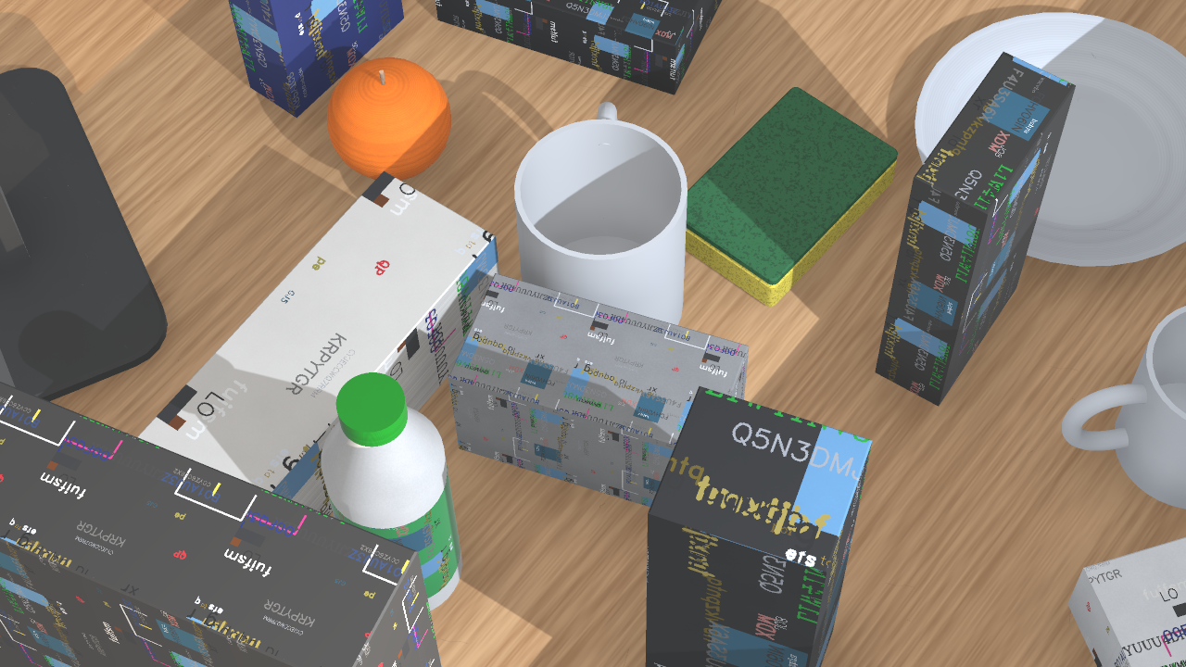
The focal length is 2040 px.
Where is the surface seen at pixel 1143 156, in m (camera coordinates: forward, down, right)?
(1.148, -0.100, 0.309)

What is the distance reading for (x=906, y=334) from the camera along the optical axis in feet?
3.395

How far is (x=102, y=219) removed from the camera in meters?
1.130

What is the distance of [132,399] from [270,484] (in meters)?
0.148

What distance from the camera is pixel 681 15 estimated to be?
1.155 metres

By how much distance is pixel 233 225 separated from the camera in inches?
44.81

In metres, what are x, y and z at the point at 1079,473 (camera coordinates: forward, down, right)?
(1.048, 0.072, 0.250)

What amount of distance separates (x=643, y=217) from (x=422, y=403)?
15.6 cm

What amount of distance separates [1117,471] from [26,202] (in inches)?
23.94

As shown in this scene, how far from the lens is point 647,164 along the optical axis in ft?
3.464

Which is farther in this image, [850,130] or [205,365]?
[850,130]

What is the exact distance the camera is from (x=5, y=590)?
2.485ft

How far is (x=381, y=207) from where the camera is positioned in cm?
105.3

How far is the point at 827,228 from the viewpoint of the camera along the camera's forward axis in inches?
43.25

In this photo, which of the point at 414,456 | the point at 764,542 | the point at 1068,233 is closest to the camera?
the point at 764,542

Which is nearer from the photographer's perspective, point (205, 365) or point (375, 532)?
point (375, 532)

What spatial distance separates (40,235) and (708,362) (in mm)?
388
